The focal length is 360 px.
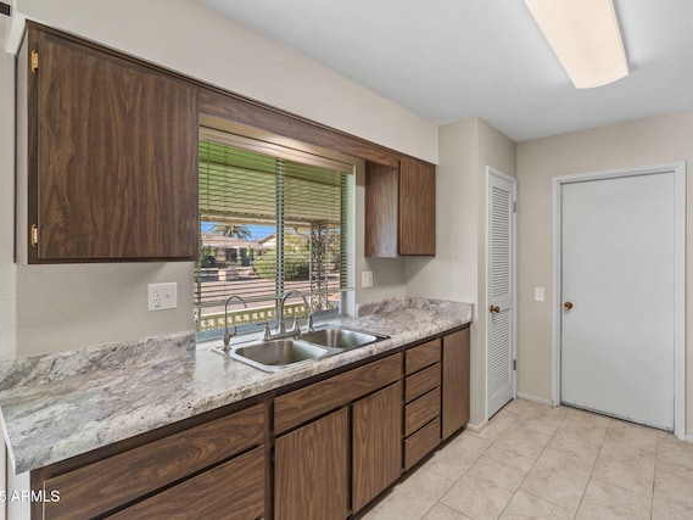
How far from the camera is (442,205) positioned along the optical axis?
303 centimetres

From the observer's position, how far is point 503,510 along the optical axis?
77.6 inches

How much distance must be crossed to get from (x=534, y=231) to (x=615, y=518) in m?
2.24

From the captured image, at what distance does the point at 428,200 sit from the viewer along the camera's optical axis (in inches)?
117

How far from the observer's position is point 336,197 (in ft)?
8.94

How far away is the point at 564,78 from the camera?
218cm

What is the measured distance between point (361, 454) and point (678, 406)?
2577 mm

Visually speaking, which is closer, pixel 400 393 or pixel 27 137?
pixel 27 137

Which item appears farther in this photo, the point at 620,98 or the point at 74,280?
the point at 620,98

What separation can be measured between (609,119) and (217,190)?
3036 millimetres

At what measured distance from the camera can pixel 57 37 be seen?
127 cm

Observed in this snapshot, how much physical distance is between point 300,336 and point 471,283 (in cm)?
143

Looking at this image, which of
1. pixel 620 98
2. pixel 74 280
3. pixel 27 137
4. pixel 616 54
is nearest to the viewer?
pixel 27 137

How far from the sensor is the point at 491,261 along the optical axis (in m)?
2.99

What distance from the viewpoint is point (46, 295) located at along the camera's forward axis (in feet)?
4.73

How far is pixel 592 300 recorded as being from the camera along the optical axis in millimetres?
3101

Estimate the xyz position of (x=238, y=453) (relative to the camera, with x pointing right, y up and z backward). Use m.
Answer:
(-0.40, -0.72, -1.37)

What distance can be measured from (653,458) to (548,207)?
6.76 ft

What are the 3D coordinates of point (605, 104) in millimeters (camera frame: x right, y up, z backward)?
(1879, 1128, -2542)

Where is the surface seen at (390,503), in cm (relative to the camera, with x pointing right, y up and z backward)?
(25, -137, -204)

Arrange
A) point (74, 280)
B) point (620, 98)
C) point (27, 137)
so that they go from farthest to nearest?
point (620, 98), point (74, 280), point (27, 137)

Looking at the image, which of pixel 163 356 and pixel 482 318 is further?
pixel 482 318

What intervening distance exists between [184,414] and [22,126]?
3.71ft
